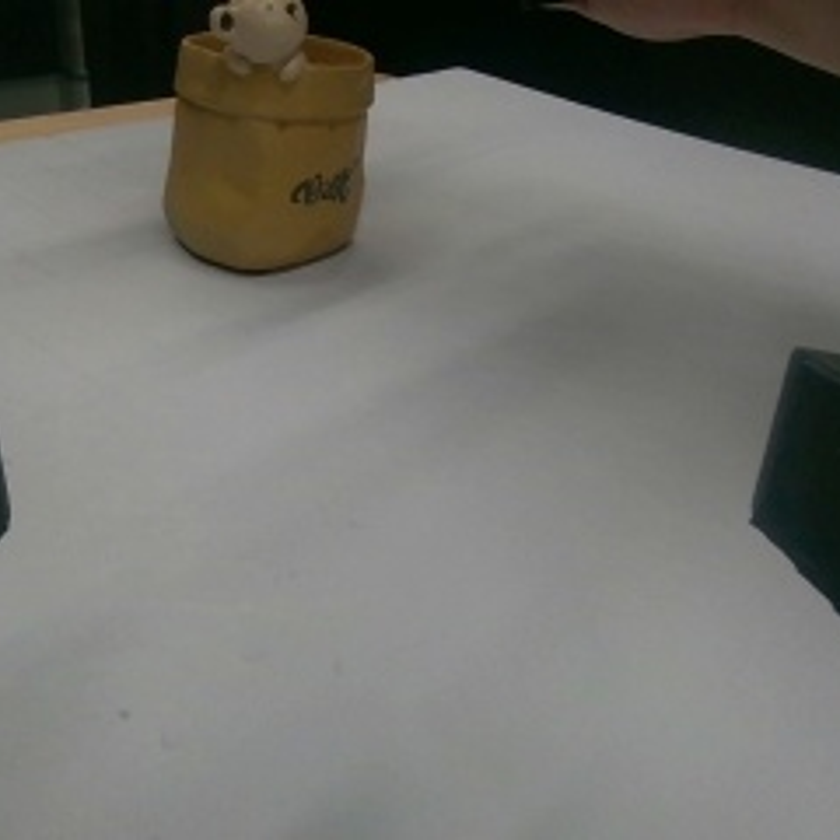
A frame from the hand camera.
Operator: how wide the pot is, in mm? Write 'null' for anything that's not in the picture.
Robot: To grasp the pot, the gripper must open about 74 millimeters.
